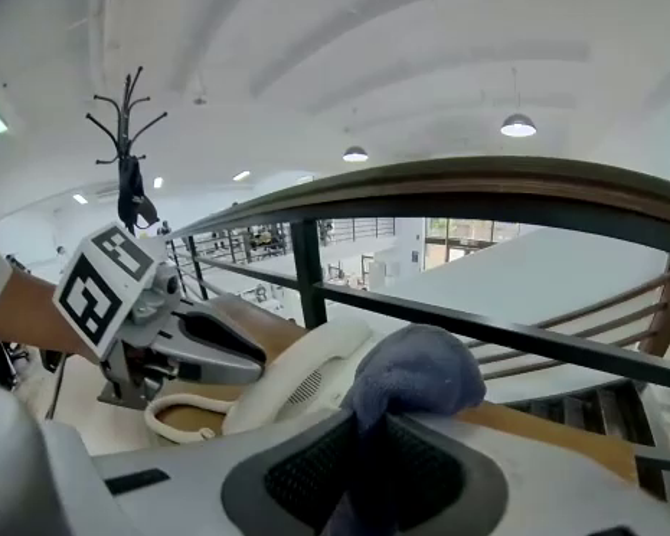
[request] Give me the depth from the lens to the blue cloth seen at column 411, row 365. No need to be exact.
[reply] 97 mm.
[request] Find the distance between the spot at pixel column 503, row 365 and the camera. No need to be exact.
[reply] 1526 mm.
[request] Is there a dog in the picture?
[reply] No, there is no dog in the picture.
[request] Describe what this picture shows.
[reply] A gripper holds a bunched piece of fabric over a table with a white handset-like object, next to a railing in a large bright room with a staircase.
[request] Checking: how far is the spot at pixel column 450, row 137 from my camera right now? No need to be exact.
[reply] 5812 mm.
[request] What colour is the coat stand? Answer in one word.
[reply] Black
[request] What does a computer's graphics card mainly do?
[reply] A graphics card mainly processes and produces the images shown on the screen.
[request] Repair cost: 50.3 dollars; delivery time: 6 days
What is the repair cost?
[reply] The repair cost is 50.3 dollars.
